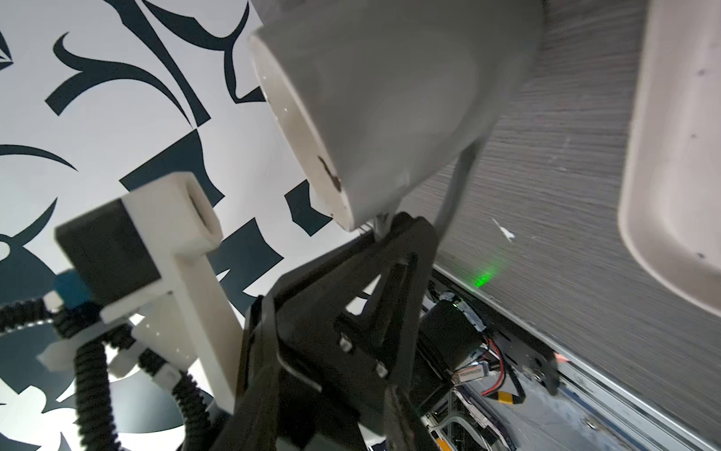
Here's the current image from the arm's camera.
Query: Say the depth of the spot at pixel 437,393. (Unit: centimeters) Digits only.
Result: 31.5
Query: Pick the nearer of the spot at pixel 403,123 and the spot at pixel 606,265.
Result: spot at pixel 403,123
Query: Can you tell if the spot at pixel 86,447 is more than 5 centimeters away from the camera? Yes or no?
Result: Yes
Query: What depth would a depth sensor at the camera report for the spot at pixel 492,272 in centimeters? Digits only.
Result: 28.1
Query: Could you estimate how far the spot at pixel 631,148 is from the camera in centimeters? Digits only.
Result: 11.6
